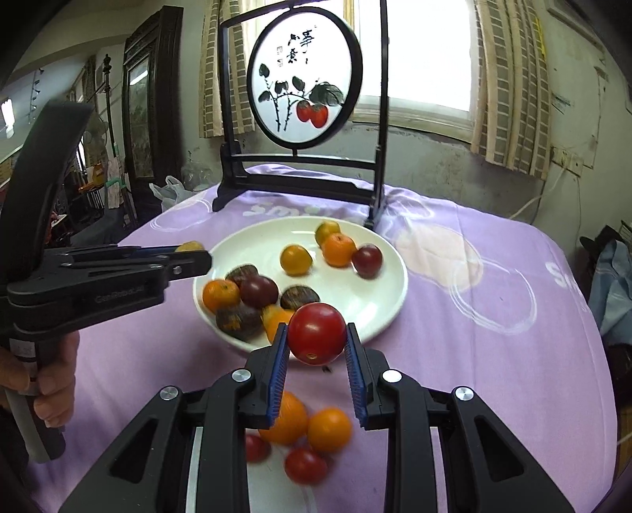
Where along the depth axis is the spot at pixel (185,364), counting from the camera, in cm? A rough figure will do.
21cm
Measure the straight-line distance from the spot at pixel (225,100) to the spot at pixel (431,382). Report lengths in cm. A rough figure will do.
60cm
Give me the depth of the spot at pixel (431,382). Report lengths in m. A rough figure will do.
0.19m
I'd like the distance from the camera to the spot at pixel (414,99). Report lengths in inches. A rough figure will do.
30in
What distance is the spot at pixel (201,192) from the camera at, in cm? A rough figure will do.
56cm
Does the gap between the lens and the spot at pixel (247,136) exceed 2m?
no
